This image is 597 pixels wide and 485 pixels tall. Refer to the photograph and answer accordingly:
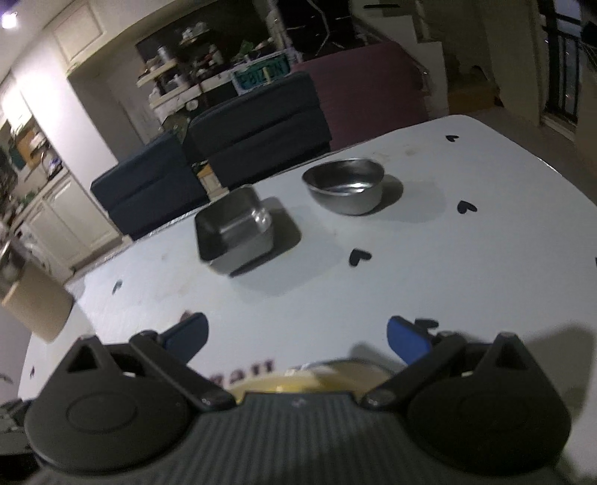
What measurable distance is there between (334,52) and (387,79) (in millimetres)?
386

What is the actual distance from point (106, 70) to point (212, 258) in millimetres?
2323

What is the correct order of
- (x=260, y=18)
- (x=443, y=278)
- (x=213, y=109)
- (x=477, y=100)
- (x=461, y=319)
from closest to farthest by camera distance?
(x=461, y=319), (x=443, y=278), (x=213, y=109), (x=260, y=18), (x=477, y=100)

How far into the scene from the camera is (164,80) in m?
1.490

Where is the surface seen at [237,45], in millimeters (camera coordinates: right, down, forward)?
(-448, -1508, 1558)

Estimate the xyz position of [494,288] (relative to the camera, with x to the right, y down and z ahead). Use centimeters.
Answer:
(20.3, 3.6, 23.5)

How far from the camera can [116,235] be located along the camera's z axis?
2.058m

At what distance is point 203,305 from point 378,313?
8.84 inches

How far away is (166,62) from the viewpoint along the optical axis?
4.532 feet

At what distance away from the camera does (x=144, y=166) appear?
745mm

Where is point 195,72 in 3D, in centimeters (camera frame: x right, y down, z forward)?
(-70.4, -122.6, 149.8)

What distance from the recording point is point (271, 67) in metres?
1.492

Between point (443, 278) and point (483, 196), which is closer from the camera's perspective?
point (443, 278)

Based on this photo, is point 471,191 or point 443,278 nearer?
point 443,278

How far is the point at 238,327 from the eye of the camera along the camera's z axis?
1.022 ft

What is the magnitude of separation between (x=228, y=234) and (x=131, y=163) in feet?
1.857

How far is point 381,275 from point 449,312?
0.087 m

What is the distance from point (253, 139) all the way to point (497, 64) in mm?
2387

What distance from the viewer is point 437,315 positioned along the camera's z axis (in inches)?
9.57

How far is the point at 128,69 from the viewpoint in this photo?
152.7 cm

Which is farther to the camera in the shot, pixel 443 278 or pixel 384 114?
pixel 384 114

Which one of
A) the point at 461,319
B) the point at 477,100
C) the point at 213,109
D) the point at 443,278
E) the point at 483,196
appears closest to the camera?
the point at 461,319

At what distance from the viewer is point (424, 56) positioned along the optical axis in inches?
58.63
